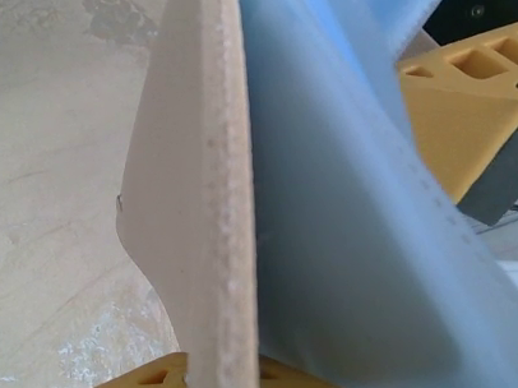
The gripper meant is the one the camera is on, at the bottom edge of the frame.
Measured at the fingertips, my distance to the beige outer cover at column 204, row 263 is 1.7 in.
